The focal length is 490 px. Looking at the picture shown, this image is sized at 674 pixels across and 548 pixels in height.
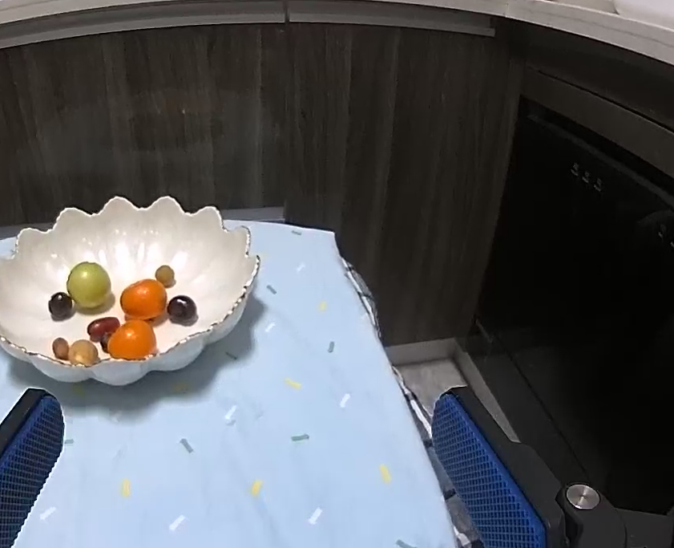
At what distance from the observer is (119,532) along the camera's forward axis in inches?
11.29

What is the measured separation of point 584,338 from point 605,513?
714 mm

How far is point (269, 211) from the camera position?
83.5cm

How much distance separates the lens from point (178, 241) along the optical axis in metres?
0.557

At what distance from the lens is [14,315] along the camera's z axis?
16.48 inches

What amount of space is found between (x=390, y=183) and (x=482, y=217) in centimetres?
20.4

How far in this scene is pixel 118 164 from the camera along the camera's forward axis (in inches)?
28.24

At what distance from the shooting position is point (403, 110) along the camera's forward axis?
0.791 metres

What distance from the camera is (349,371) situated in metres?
0.444

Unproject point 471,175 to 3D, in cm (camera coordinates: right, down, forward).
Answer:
(25.6, -17.9, 89.2)

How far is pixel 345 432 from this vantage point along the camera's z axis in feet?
1.265

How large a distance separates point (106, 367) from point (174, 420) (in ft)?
0.248

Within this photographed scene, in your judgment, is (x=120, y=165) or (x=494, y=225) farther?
(x=494, y=225)

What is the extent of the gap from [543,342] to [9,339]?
0.784m

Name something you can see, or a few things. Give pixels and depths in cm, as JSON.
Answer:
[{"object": "light blue cloth", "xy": [208, 544], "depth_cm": 29.1}, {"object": "white scalloped bowl", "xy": [192, 255], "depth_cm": 55.0}, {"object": "black oven", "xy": [633, 295], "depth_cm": 58.8}, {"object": "green fruit", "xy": [90, 283], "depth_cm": 46.0}]

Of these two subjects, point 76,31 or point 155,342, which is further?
point 76,31

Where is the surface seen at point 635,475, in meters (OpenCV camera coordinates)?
(0.440, 0.284, 0.574)

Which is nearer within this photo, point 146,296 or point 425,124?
point 146,296
